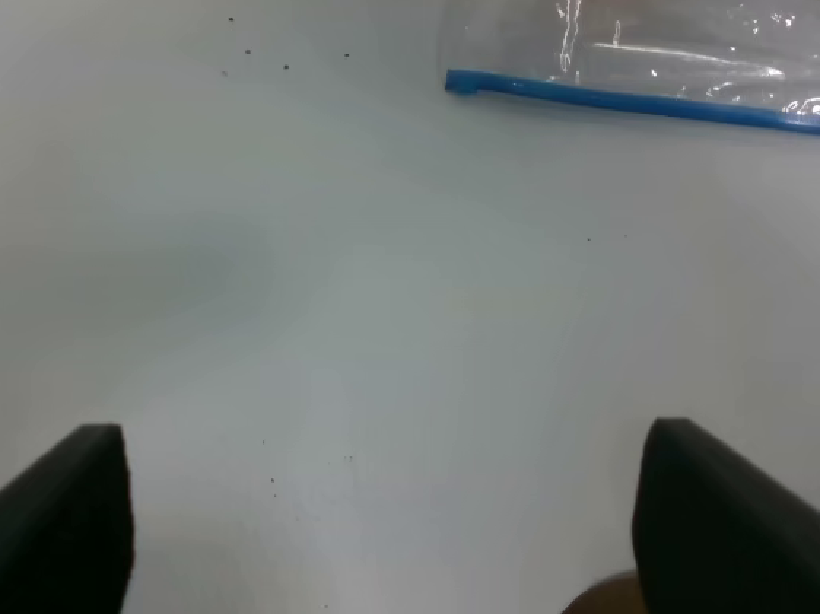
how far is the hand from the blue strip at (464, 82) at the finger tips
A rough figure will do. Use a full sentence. The gap from the gripper tips to the blue strip at (464, 82) is around 0.38 m.
